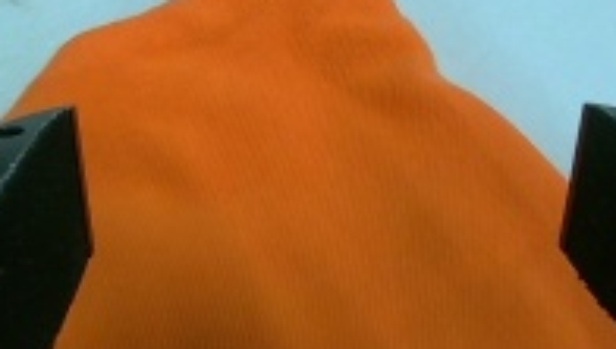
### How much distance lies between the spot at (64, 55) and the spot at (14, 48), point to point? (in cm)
2.6 cm

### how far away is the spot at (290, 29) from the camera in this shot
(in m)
The depth is 0.168 m.

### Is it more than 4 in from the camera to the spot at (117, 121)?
Yes.

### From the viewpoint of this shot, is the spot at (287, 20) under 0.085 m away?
No.

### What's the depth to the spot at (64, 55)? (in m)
Looks like 0.166 m.

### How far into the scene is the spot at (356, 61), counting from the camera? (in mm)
The depth is 164 mm.

